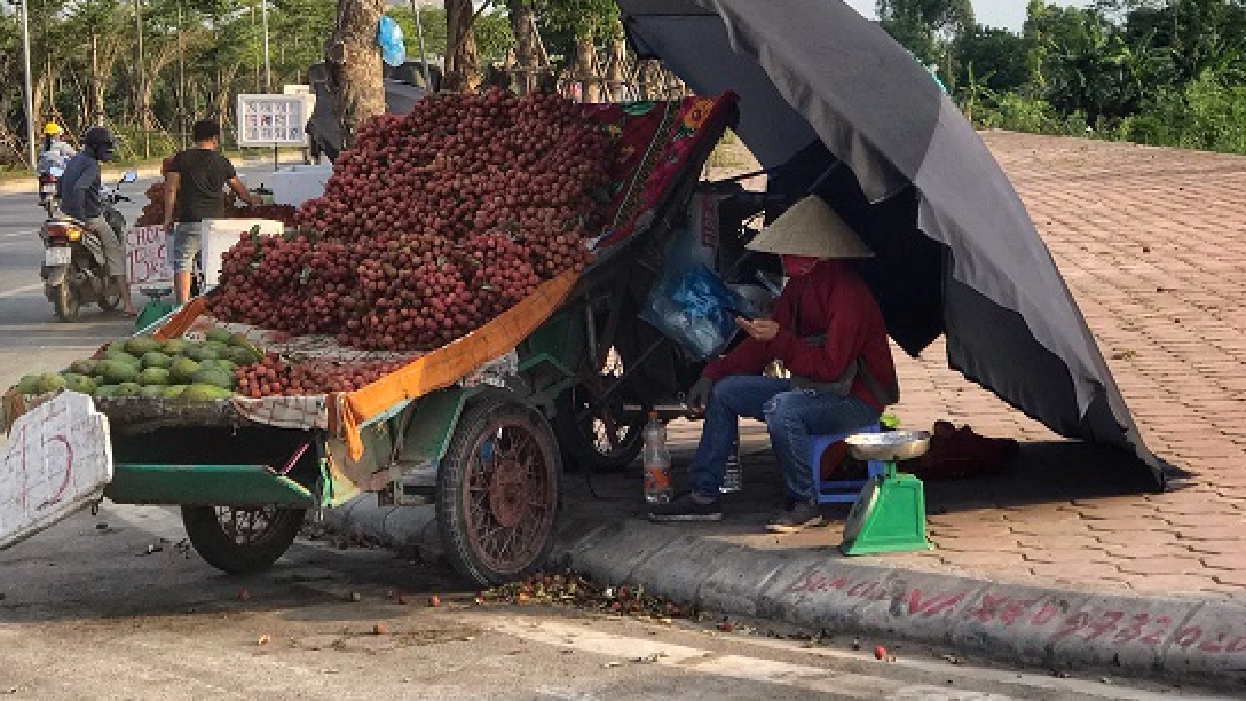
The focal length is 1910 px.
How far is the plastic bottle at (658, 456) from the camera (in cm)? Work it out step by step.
Edge pixels: (653, 416), (658, 506)
True size ~ 34.5 cm
Size in the image = sqrt((658 - 653)**2 + (506 - 416)**2) = 90 px
Distance = focal length * true size / size in the image = 1910 * 34.5 / 90 = 732.2 cm
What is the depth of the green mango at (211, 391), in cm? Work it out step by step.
Edge pixels: (182, 392), (234, 392)
True size ~ 17.2 cm
Size in the image = 234 - 182 = 52 px
Distance = focal length * true size / size in the image = 1910 * 17.2 / 52 = 631.8 cm
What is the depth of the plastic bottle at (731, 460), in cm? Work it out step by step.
Edge pixels: (732, 434), (732, 494)
True size ~ 23.5 cm
Size in the image = 494 - 434 = 60 px
Distance = focal length * true size / size in the image = 1910 * 23.5 / 60 = 748.1 cm
